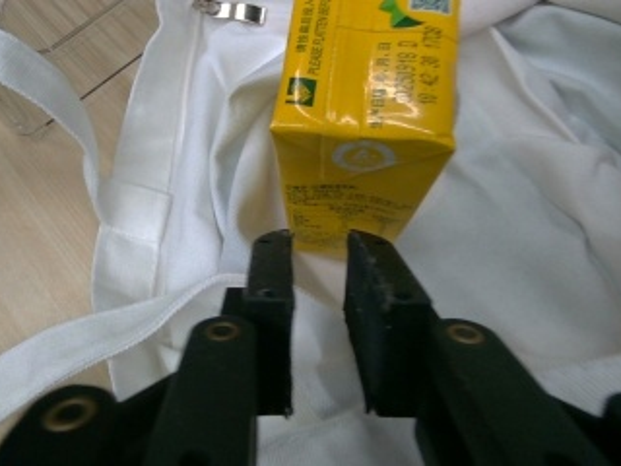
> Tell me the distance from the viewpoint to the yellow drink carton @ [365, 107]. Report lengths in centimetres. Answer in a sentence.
The yellow drink carton @ [365, 107] appears at a camera distance of 9.2 centimetres.
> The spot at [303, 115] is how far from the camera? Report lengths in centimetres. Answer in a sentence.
The depth of the spot at [303, 115] is 9.2 centimetres.
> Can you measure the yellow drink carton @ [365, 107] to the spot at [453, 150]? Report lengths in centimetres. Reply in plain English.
Straight-line distance, the yellow drink carton @ [365, 107] to the spot at [453, 150]: 2.1 centimetres.
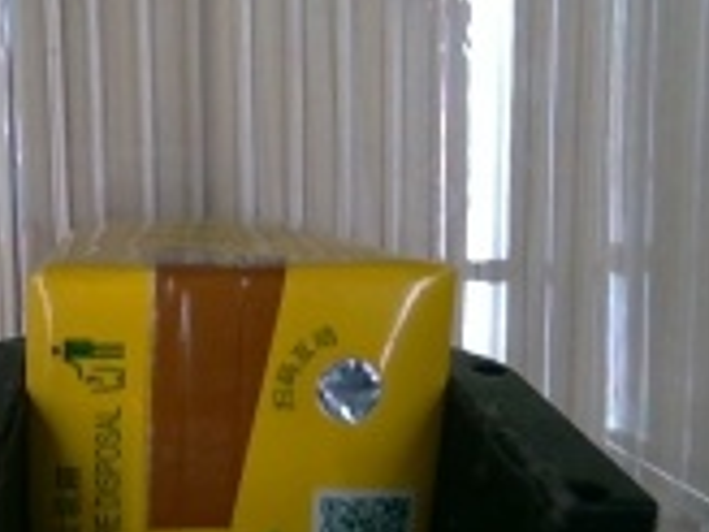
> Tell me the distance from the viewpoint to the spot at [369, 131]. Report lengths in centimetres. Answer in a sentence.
The spot at [369, 131] appears at a camera distance of 20.5 centimetres.
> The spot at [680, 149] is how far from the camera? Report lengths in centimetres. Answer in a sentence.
The depth of the spot at [680, 149] is 22.0 centimetres.
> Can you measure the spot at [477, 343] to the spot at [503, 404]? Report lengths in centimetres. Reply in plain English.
Straight-line distance, the spot at [477, 343] to the spot at [503, 404]: 12.3 centimetres.
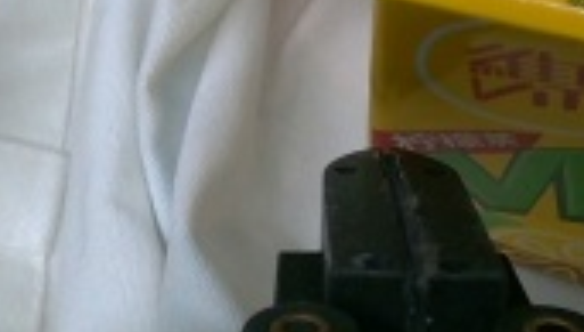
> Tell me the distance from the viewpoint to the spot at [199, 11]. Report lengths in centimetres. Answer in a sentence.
The spot at [199, 11] appears at a camera distance of 15.5 centimetres.
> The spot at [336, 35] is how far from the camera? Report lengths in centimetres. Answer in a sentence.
The depth of the spot at [336, 35] is 18.2 centimetres.
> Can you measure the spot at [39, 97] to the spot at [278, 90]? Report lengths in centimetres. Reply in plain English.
Straight-line distance, the spot at [39, 97] to the spot at [278, 90]: 5.8 centimetres.
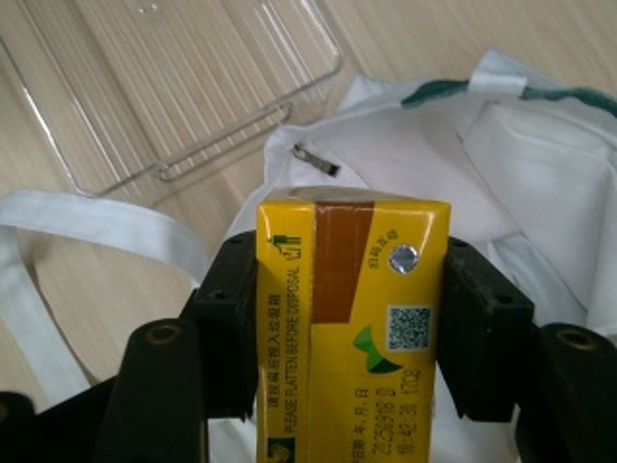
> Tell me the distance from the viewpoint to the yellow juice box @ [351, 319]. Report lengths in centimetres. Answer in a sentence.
The yellow juice box @ [351, 319] appears at a camera distance of 8.7 centimetres.
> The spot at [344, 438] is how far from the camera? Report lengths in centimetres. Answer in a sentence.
The depth of the spot at [344, 438] is 9.0 centimetres.
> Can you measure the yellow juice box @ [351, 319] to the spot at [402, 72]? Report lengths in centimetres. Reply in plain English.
Straight-line distance, the yellow juice box @ [351, 319] to the spot at [402, 72]: 25.7 centimetres.
